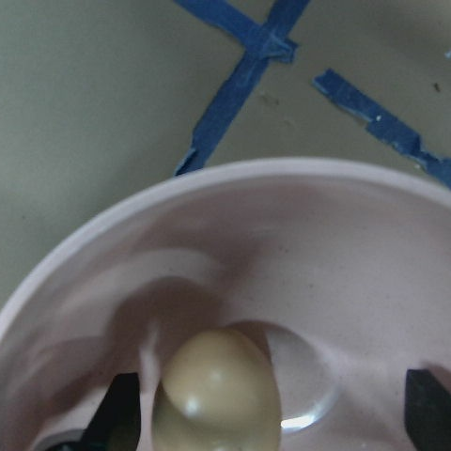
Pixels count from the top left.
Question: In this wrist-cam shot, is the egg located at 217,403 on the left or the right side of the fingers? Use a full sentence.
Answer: With respect to the fingers, the egg located at 217,403 is located on the left.

